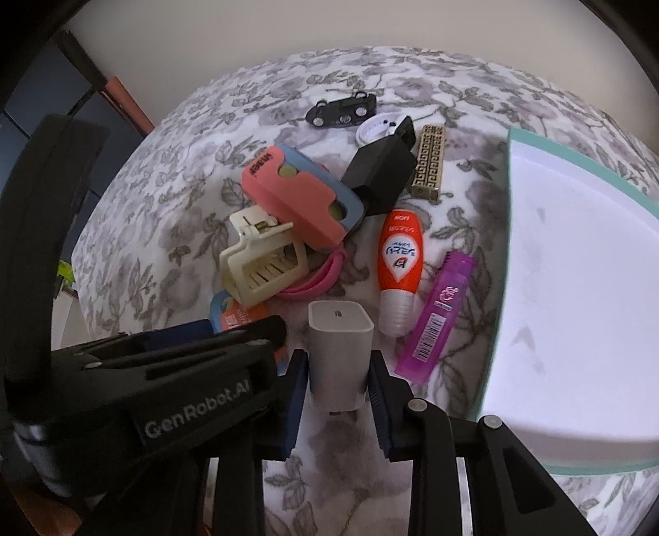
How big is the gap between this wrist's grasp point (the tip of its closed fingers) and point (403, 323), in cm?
4.1

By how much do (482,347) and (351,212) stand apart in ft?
0.35

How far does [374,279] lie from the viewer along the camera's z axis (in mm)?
155

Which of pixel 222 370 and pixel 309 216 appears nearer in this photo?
pixel 222 370

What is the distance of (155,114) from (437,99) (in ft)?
4.93

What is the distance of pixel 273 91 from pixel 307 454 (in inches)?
18.17

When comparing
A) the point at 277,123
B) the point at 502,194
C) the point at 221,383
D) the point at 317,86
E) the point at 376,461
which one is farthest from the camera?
the point at 317,86

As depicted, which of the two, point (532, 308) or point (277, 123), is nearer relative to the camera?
point (532, 308)

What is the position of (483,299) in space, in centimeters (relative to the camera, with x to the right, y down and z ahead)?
(8.9, 0.5, 13.2)

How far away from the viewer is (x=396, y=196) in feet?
0.48

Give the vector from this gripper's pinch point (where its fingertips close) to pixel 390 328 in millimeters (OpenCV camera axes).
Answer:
(30, -16, 5)

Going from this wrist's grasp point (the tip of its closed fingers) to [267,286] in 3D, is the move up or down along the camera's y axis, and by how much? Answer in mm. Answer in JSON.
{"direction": "up", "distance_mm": 39}

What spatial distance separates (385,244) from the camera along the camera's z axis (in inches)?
5.61

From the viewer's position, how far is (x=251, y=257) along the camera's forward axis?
130 millimetres

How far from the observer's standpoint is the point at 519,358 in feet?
0.37

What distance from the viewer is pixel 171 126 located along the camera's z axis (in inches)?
16.48

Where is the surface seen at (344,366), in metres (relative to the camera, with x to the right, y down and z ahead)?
(0.004, 0.031, 0.101)

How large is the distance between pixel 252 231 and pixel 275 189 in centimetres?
2.6

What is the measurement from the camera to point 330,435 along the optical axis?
5.04 inches

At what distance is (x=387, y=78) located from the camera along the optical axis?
240 mm

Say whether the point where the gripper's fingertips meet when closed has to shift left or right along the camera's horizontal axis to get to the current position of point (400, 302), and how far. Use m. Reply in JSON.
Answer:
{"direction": "right", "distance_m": 0.034}

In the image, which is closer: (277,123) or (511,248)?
(511,248)

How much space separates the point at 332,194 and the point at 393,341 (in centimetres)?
8.9

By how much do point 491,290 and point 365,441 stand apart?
0.12 metres

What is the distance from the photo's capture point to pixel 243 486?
0.145 ft

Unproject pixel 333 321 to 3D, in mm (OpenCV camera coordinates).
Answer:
(0, 13, 105)

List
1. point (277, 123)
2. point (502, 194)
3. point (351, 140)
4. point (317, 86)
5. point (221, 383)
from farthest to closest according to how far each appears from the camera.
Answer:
1. point (317, 86)
2. point (277, 123)
3. point (351, 140)
4. point (502, 194)
5. point (221, 383)
